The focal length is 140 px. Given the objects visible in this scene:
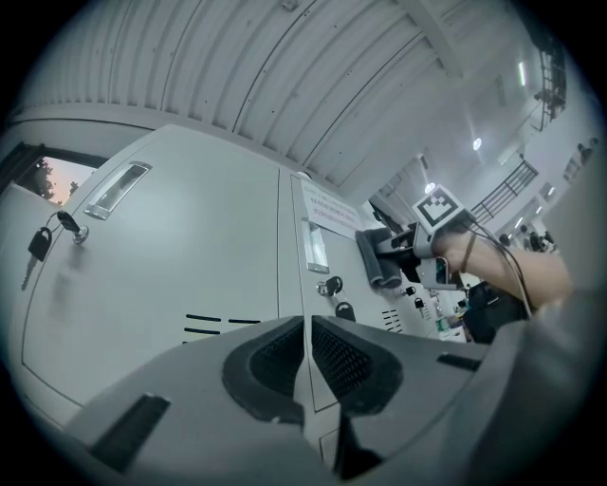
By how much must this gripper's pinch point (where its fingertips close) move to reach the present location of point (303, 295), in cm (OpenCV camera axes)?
(-1.0, 1.0, 6.0)

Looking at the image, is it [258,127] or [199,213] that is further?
[258,127]

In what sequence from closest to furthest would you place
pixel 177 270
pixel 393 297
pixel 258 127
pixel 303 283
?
pixel 177 270 < pixel 303 283 < pixel 393 297 < pixel 258 127

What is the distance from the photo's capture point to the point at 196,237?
0.13 m

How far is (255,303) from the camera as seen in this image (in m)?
0.13

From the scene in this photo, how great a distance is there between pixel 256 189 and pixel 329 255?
0.17 m

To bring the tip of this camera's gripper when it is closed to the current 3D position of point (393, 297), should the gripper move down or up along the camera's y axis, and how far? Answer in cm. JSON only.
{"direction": "down", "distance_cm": 7.3}

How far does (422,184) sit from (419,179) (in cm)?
27.6

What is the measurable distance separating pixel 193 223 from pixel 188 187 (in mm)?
64

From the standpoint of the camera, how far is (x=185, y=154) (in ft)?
0.58

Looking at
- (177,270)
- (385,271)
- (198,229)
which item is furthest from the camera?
(385,271)

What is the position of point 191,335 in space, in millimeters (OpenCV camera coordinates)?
(-92, 74, 85)

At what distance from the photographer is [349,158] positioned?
4.344ft

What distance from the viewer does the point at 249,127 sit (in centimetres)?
100.2

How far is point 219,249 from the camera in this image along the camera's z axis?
0.14 metres

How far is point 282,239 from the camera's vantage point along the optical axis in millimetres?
200

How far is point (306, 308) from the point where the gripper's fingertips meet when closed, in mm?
57

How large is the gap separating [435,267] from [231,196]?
0.33 meters

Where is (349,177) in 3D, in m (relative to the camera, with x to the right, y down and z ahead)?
(0.488, -0.735, 1.480)

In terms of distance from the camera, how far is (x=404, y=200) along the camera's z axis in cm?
453.5

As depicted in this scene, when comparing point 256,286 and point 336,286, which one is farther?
point 336,286

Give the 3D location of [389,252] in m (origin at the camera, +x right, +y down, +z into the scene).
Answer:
(0.166, 0.018, 0.261)

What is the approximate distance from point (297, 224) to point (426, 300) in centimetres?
58.7

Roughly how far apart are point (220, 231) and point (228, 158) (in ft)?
0.58

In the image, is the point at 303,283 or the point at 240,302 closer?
the point at 240,302

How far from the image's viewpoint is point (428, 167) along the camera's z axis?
11.362 ft

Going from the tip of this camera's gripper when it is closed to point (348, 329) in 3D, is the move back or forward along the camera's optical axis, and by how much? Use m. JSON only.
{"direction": "back", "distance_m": 0.033}
